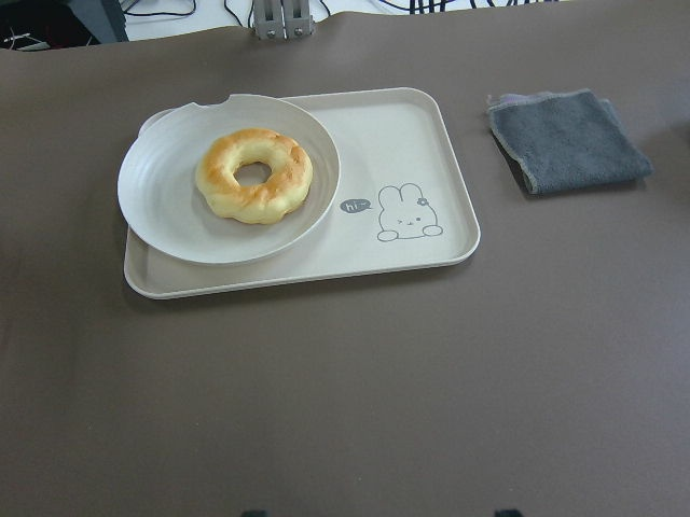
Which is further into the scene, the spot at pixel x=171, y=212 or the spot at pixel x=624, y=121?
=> spot at pixel x=624, y=121
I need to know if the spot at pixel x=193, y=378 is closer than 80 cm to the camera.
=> yep
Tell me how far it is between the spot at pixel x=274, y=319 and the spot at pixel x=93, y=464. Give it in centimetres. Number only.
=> 16.3
